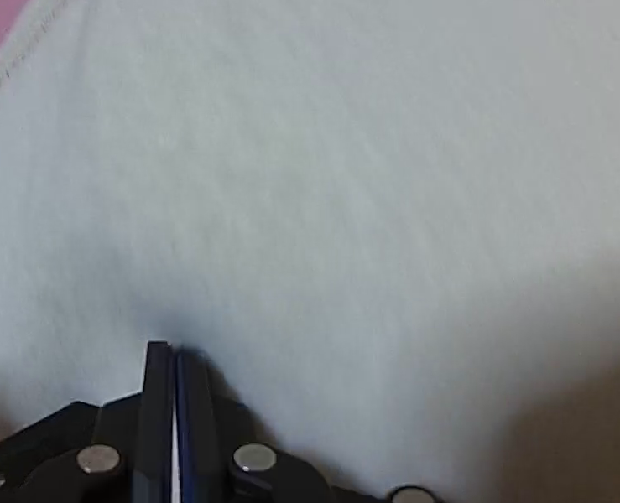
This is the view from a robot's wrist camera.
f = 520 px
**Question:** Do you think pixel (x=481, y=189) or pixel (x=257, y=319) is closer to the camera? Tell me briefly.
**Answer:** It looks like pixel (x=481, y=189) is nearer.

**Question:** How far off is pixel (x=500, y=206) from whoever took this picture? Tell me briefly.
**Answer:** It's 4.6 in away.

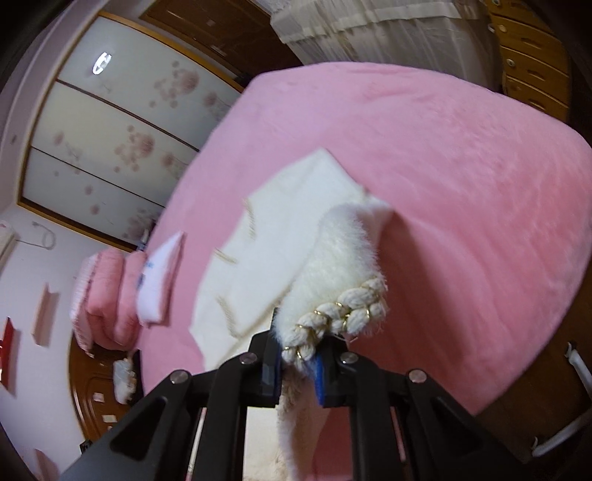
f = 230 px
**Question:** Do you think pixel (x=106, y=252) or pixel (x=153, y=193) is closer to the camera? Tell me briefly.
**Answer:** It looks like pixel (x=106, y=252) is nearer.

**Question:** How far off is pixel (x=479, y=329) from whoever took this picture? Tell me briefly.
**Answer:** It's 7.5 in away.

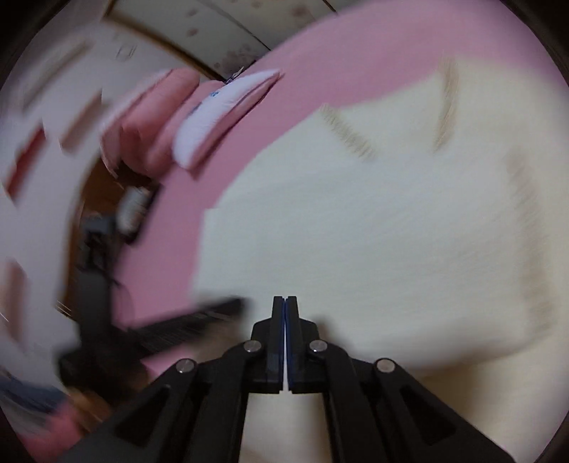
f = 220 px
**Question:** Do you think pixel (x=206, y=140) or pixel (x=278, y=176) is closer to the camera? Tell me briefly.
**Answer:** It looks like pixel (x=278, y=176) is nearer.

**Question:** How far off is pixel (x=329, y=270) from whoever took this picture? Tell me briefly.
**Answer:** It's 7.2 in away.

